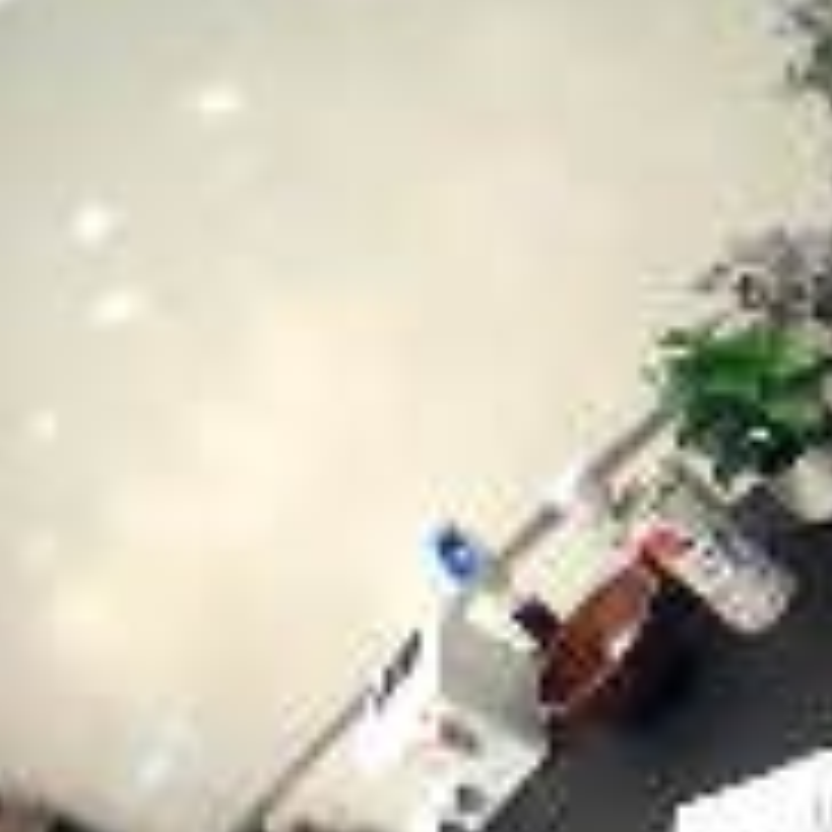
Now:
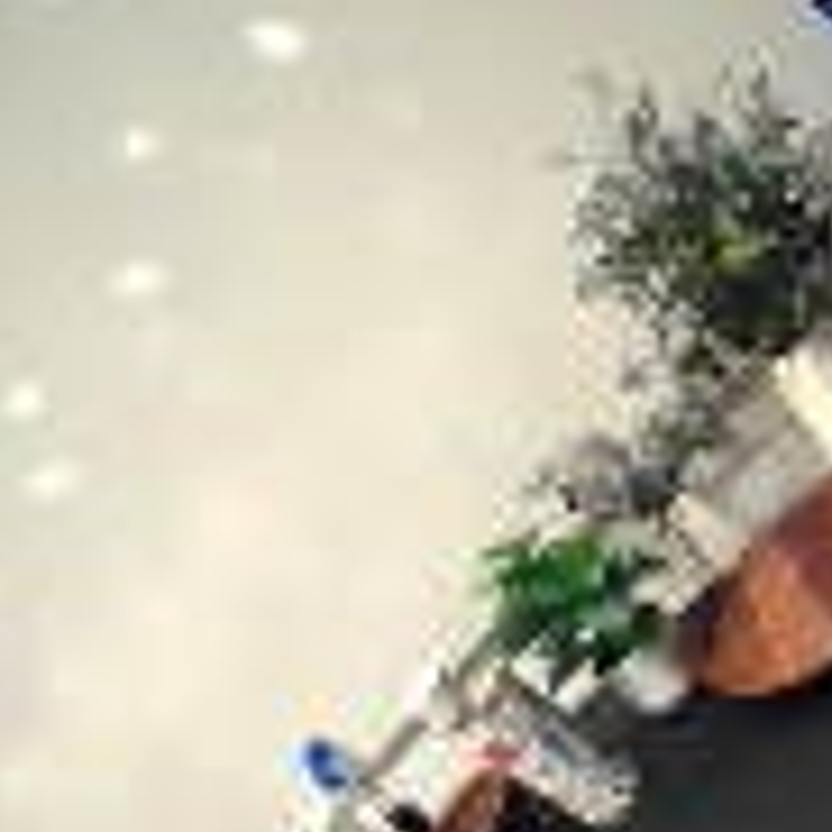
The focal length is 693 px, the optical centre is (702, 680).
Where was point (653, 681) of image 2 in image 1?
[824, 486]
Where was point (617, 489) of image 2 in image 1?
[802, 288]
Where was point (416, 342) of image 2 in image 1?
[587, 124]
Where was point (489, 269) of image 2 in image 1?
[675, 55]
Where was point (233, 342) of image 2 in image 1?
[384, 114]
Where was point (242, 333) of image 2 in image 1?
[395, 105]
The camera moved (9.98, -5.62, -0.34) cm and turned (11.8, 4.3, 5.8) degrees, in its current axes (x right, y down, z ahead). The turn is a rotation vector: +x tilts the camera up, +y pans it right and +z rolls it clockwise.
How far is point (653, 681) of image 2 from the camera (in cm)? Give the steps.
In image 1: (824, 486)
Lens distortion: small
Without the rotation = (824, 486) rotated by (-11.8, -4.3, -5.8) degrees = (755, 626)
Parallax in x = 755 - 653 = 102 px
Pixels from centre = 755 - 702 = 53 px
Depth = (focal length * move right - pixels from centre * move ahead) / parallax = (693 * 9.98 - 53 * (-0.34)) / 102 = (6916.14 - (-18.02)) / 102 = 6934.16 / 102 = 68.0 cm
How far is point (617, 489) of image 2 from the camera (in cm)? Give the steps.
In image 1: (802, 288)
Lens distortion: too large to triangulate
Depth by eye: about 70.4 cm
